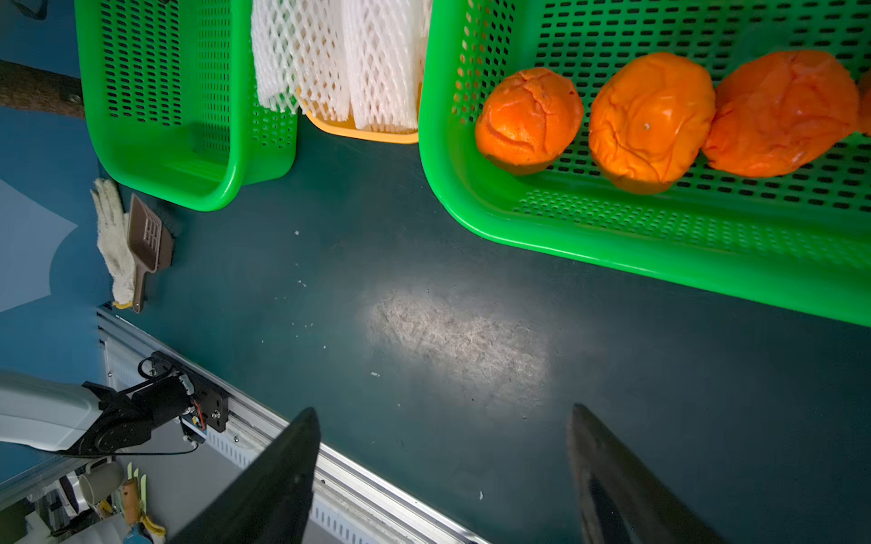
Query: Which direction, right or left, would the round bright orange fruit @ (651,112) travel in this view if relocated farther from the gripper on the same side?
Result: Right
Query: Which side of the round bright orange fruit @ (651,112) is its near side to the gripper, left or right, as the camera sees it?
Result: Left
